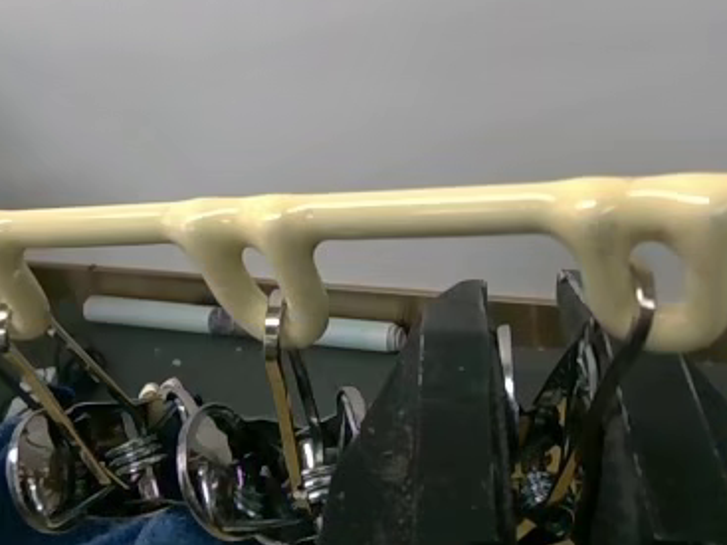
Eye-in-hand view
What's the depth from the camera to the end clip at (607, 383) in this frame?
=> approx. 71mm
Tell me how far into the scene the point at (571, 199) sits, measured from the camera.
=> approx. 69mm
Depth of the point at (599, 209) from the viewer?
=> approx. 66mm
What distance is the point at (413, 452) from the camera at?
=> approx. 67mm
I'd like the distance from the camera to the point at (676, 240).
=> approx. 64mm
